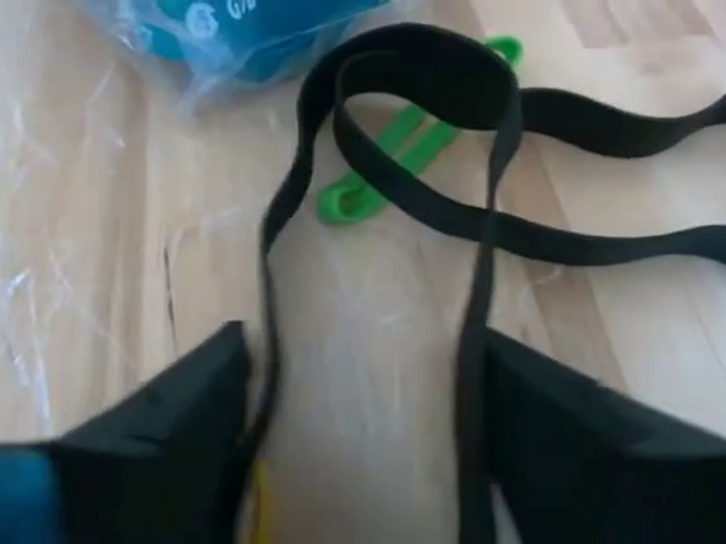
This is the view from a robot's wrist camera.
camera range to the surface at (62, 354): 10.4 cm
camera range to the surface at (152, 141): 13.0 cm
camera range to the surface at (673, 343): 11.9 cm
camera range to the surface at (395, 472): 9.9 cm
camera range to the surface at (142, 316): 10.7 cm
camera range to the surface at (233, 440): 8.9 cm
